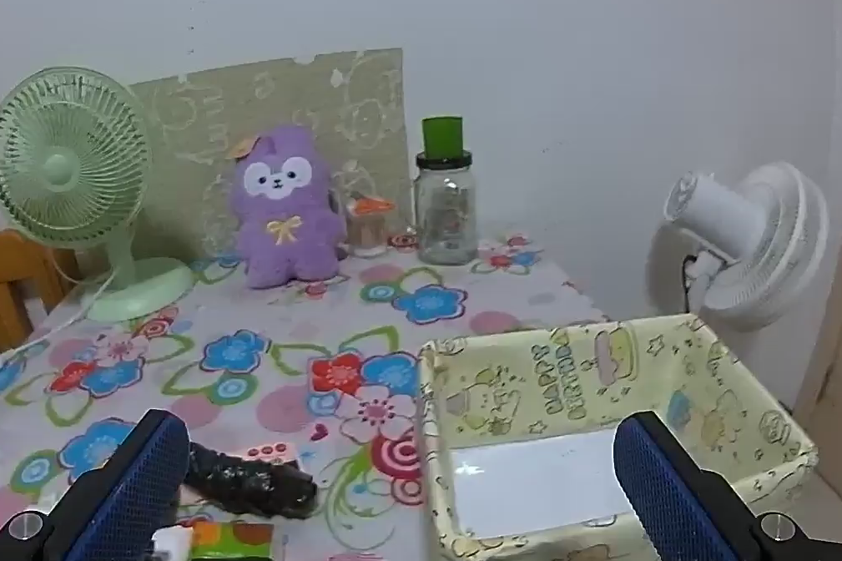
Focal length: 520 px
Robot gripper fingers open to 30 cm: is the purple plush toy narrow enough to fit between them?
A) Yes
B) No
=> A) Yes
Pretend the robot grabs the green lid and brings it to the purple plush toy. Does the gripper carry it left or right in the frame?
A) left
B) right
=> A) left
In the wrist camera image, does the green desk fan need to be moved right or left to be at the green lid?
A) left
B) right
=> B) right
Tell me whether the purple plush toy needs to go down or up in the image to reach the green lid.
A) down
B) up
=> B) up
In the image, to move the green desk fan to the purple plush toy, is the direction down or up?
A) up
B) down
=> B) down
